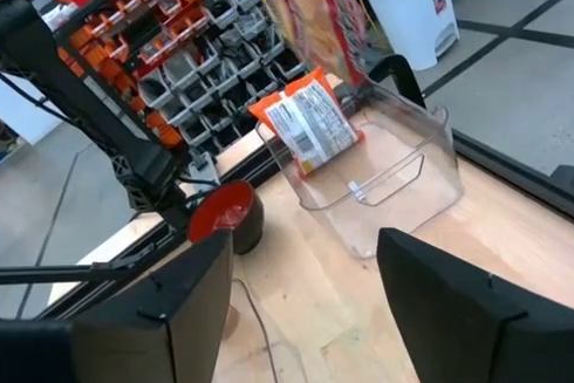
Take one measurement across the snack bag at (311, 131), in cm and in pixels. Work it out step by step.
Real span ≈ 11.9 cm
Edges: (284, 89), (329, 159)
Span in the image = sqrt((329 - 284)^2 + (159 - 89)^2) = 83 px
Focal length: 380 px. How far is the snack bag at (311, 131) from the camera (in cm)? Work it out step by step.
Depth = focal length * real span / span in the image = 380 * 11.9 / 83 = 54.5 cm
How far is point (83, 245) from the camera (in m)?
2.857
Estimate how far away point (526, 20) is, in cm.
190.8
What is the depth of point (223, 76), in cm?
212.1
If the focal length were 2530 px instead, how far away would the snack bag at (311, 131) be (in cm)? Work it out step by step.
Depth = focal length * real span / span in the image = 2530 * 11.9 / 83 = 362.7 cm
